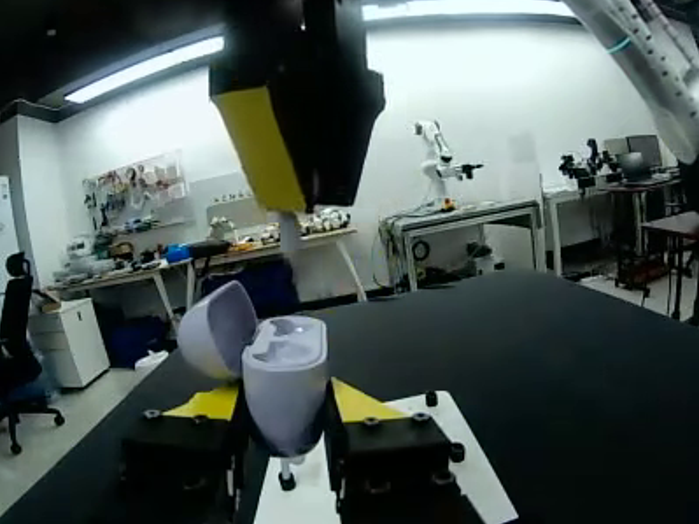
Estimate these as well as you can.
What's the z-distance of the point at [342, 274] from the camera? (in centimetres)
319.4
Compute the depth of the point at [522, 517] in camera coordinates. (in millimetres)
166
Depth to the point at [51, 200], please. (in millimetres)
2754
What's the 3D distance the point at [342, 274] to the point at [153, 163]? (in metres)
1.987
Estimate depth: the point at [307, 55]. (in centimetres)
9.1
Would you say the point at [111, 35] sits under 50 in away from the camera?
no
